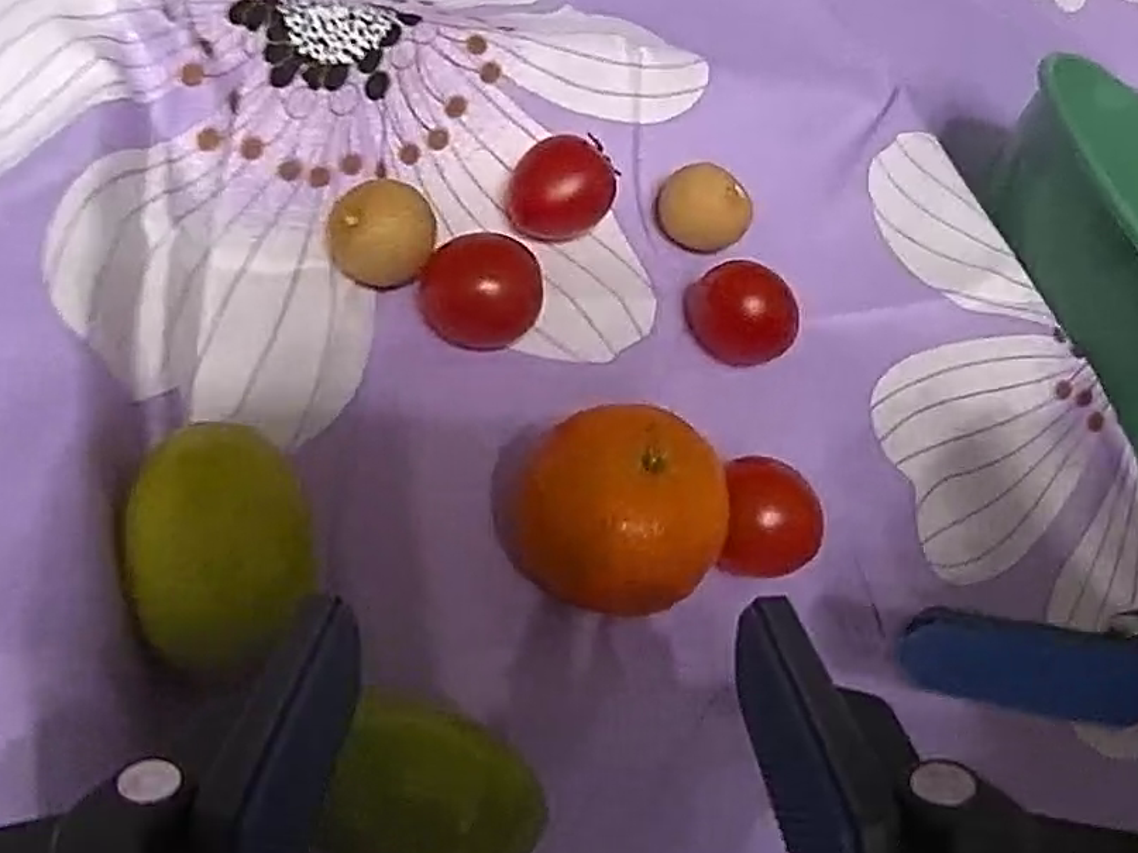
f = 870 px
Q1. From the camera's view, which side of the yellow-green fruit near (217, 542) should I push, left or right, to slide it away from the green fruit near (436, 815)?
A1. Right.

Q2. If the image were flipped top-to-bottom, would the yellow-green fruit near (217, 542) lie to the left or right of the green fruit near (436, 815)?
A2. Left.

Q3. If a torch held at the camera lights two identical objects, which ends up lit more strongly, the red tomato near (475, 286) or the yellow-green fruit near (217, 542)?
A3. The yellow-green fruit.

